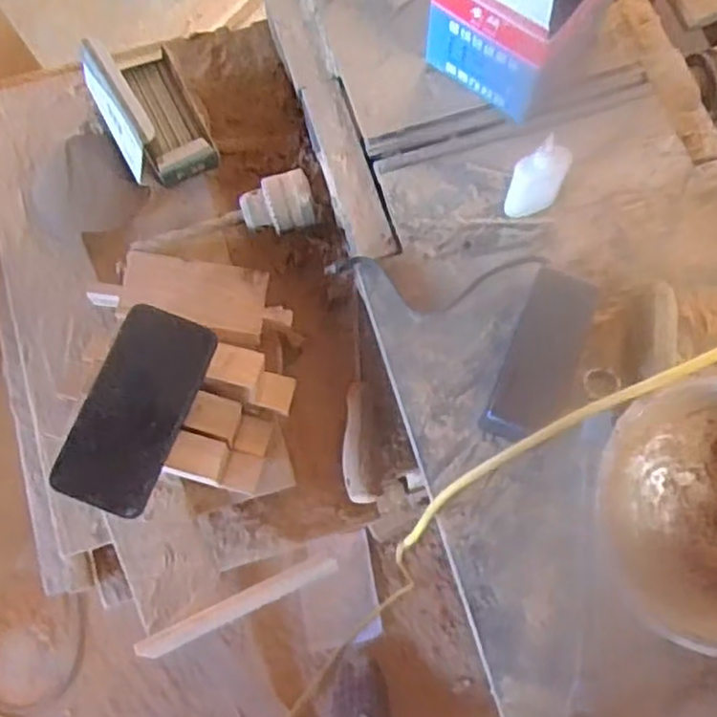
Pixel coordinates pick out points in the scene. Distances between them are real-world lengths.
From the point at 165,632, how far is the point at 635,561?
357mm

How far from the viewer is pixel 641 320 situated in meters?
0.539

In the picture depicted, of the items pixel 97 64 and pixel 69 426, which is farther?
pixel 97 64

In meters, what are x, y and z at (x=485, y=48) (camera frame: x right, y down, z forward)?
(0.102, -0.251, 0.566)

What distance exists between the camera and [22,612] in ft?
3.795

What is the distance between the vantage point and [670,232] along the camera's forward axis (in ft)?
1.885

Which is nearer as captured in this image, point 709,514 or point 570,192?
point 709,514

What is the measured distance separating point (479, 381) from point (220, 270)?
242mm

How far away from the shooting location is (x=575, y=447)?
0.536 meters

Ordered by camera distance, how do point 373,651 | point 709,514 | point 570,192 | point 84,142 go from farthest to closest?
1. point 373,651
2. point 84,142
3. point 570,192
4. point 709,514

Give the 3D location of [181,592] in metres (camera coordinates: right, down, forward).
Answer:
(-0.142, 0.188, 0.563)

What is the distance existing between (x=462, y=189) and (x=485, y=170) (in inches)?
1.07

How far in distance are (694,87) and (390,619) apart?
34.56 inches

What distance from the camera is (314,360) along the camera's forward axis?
661 mm

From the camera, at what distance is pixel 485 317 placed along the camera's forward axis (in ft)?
1.861

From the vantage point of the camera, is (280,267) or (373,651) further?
(373,651)

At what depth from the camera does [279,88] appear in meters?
0.730

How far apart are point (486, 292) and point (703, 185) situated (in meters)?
0.204

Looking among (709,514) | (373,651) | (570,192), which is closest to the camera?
(709,514)

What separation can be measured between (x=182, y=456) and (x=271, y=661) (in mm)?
736

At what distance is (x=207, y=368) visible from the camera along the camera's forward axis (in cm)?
54.4

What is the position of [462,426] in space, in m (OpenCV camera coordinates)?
(0.081, 0.053, 0.545)

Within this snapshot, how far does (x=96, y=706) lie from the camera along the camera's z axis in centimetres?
113.2
